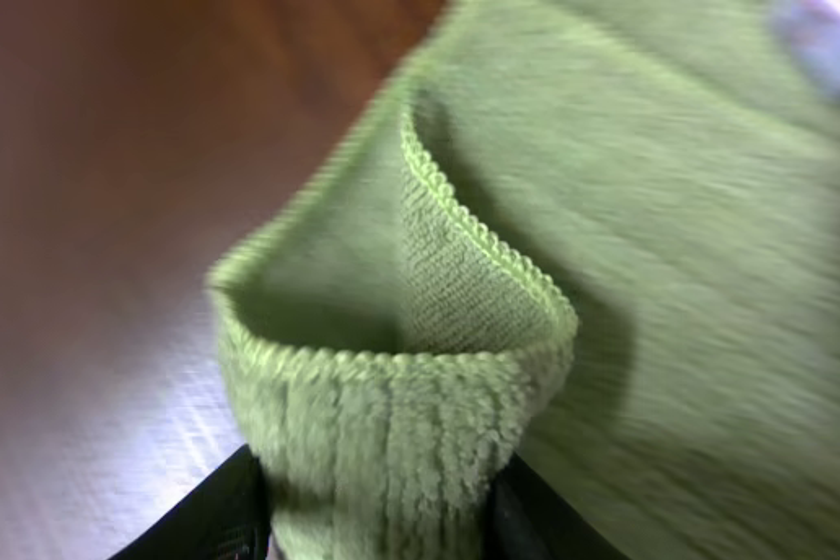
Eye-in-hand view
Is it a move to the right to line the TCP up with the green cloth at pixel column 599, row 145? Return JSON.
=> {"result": true}
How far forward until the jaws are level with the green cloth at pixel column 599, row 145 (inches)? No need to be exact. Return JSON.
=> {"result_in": 2}
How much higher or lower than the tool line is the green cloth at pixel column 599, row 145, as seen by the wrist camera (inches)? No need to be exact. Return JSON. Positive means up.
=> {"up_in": 2}
